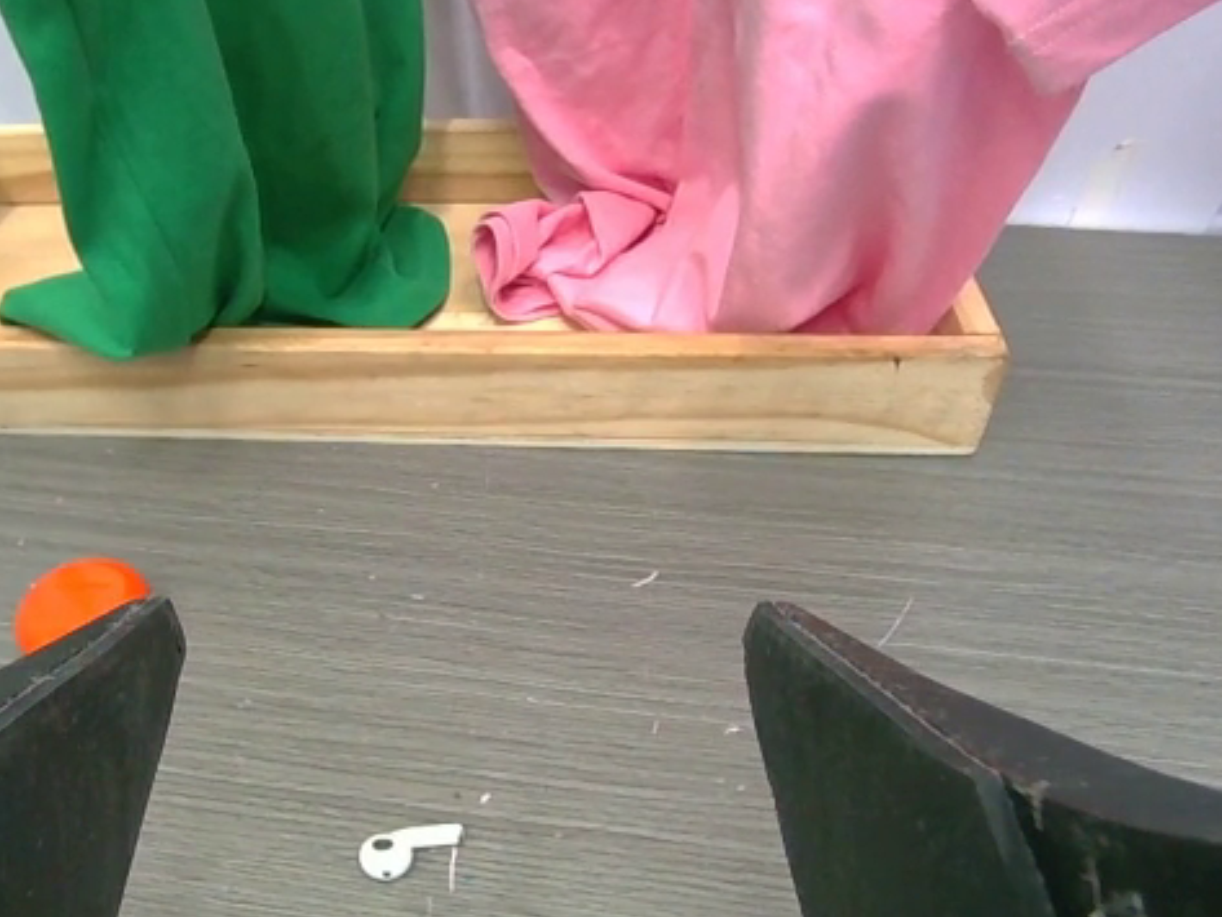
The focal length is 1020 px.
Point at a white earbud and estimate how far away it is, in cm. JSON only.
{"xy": [386, 853], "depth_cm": 30.8}
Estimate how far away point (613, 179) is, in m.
0.552
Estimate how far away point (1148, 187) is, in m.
0.566
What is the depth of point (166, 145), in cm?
35.0
